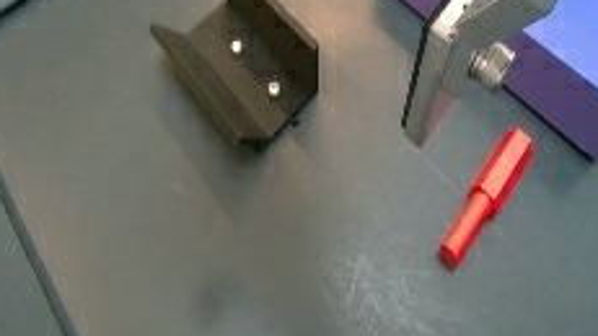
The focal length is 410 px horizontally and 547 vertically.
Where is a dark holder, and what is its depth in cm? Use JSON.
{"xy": [249, 63], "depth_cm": 36.2}
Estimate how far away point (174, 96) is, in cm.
35.6
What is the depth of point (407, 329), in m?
0.273
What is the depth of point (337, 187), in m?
0.318
